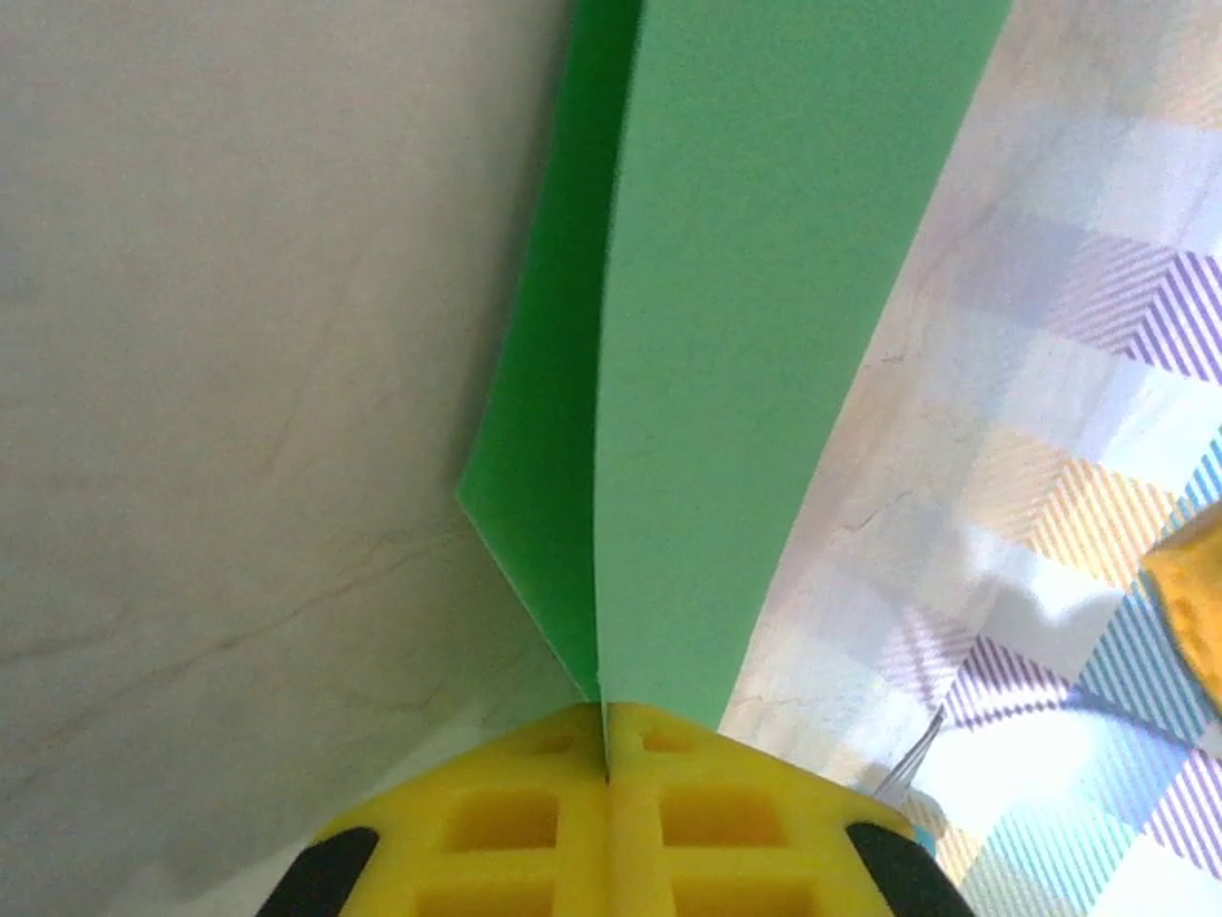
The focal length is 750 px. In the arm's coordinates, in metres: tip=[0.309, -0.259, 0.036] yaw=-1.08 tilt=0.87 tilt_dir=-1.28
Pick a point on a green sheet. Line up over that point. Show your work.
Green sheet: at (791, 125)
Where the gripper would land: (508, 671)
Offset right in the picture ≈ 0.050 m
Offset up in the picture ≈ 0.063 m
Picture right, in the arm's axes = (cos(yaw), sin(yaw)) = (cos(-1.08), sin(-1.08)) = (0.471, -0.882)
Picture up, in the arm's axes = (-sin(yaw), cos(yaw)) = (0.882, 0.471)
Move = offset right · picture right + offset up · picture up = 0.050 · (0.471, -0.882) + 0.063 · (0.882, 0.471) = (0.079, -0.014) m
Target = tip + move = (0.309, -0.259) + (0.079, -0.014) = (0.388, -0.273) m
Length of the move = √(0.079² + (-0.014)²) = 0.080 m
Lined up to begin with (within 0.02 m)? 0.080 ≥ 0.02, so no
